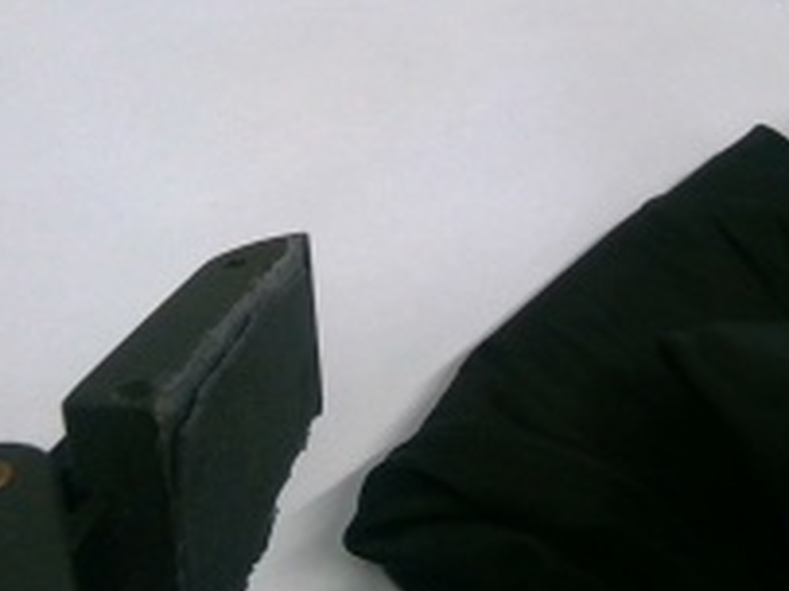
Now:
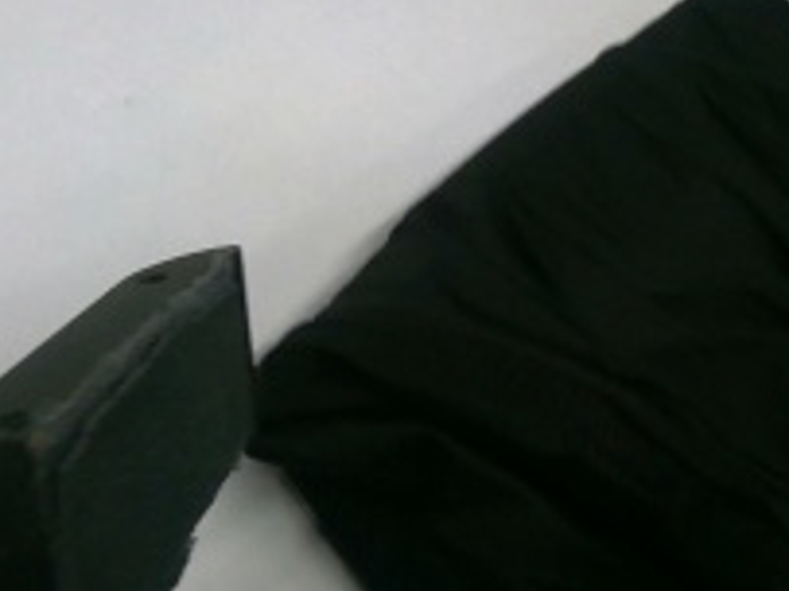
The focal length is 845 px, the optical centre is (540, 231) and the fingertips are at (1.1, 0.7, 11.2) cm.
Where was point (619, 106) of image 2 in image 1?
[647, 246]
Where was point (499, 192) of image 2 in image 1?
[543, 327]
